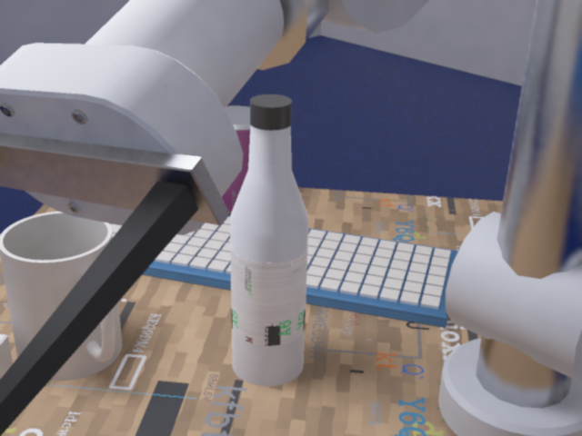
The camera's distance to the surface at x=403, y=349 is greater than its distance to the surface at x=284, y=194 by 11.2 cm.
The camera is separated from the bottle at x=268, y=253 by 57.9 cm.
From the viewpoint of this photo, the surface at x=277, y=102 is 55.4 cm away.
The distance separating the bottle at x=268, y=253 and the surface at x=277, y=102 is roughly 11.1 cm.
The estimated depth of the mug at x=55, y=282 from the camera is 59.3 cm.
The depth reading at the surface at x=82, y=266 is 59.8 cm.
